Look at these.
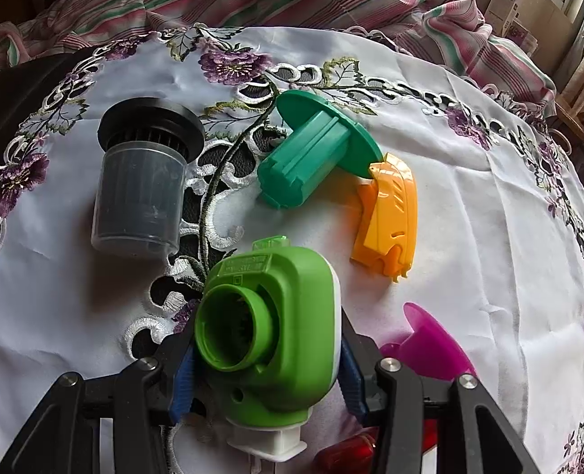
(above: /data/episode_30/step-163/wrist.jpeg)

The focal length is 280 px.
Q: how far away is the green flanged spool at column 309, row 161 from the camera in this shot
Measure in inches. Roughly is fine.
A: ~5 inches.
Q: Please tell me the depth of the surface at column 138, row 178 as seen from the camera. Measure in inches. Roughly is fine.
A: ~4 inches.
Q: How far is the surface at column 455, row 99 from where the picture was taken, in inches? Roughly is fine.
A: ~10 inches.
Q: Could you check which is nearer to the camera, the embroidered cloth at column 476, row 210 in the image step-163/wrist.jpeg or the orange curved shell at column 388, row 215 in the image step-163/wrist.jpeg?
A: The orange curved shell.
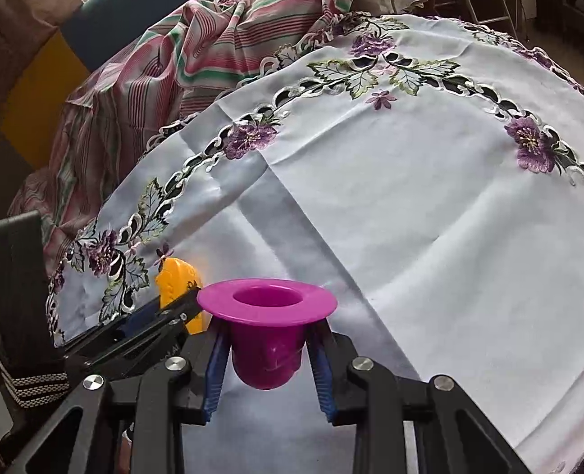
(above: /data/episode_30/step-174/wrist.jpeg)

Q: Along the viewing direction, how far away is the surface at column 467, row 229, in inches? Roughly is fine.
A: ~6 inches.
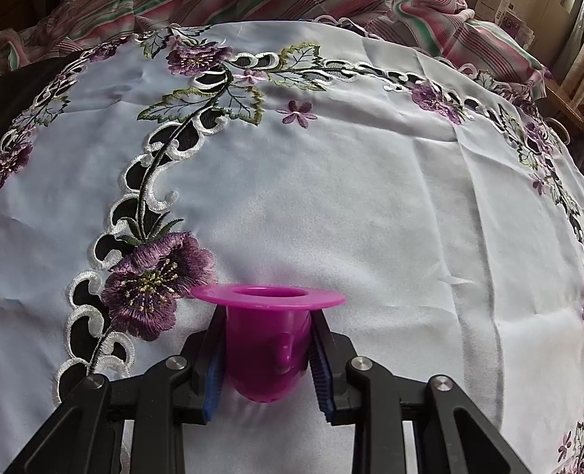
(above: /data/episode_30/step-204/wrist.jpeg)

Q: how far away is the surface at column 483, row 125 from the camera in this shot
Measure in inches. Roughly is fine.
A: ~9 inches.
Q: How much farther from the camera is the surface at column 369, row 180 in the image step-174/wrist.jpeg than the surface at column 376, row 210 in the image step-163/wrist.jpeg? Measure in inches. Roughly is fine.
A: 3 inches.
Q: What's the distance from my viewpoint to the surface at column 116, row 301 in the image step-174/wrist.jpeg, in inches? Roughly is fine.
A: ~10 inches.
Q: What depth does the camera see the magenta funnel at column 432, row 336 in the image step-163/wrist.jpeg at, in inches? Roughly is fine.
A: ~4 inches.
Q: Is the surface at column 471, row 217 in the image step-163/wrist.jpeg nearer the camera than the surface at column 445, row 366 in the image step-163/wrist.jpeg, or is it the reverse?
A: The surface at column 445, row 366 in the image step-163/wrist.jpeg.
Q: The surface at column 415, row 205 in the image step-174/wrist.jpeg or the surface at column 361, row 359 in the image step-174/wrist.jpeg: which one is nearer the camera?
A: The surface at column 361, row 359 in the image step-174/wrist.jpeg.
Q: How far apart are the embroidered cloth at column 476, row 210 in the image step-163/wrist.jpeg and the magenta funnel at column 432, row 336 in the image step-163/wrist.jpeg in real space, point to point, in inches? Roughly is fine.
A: ~5 inches.
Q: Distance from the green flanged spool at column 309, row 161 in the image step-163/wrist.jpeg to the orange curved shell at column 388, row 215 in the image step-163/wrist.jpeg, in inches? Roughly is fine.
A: ~2 inches.
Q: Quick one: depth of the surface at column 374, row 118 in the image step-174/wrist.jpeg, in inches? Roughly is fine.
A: ~9 inches.
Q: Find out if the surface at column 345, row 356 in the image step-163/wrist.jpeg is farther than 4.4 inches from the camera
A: Nope.
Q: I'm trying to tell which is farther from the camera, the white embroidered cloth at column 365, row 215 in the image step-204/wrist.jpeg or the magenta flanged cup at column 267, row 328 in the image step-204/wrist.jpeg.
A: The white embroidered cloth.
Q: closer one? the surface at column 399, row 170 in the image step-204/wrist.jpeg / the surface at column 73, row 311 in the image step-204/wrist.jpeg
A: The surface at column 73, row 311 in the image step-204/wrist.jpeg.
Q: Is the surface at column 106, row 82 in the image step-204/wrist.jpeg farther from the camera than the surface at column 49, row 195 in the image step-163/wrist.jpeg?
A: Yep.
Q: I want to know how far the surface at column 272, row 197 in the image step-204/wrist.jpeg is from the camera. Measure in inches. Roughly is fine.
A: ~6 inches.
